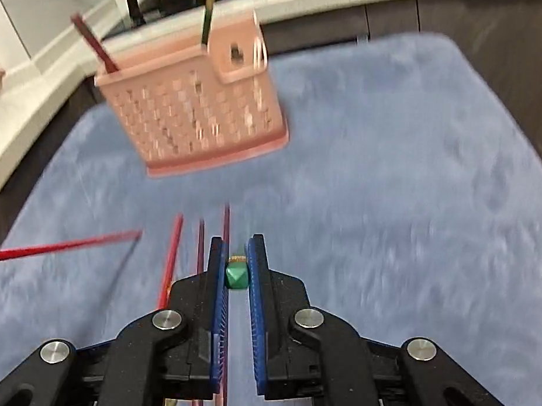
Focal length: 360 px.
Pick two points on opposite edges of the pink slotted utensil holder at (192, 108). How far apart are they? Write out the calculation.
Physical span ≈ 16.4 cm
Opposite edges: (171, 35), (212, 166)
Apparent span = sqrt((212 - 171)^2 + (166 - 35)^2) = 137 px
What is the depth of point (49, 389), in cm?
4.9
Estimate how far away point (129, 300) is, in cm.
32.3
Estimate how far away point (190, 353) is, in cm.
6.8
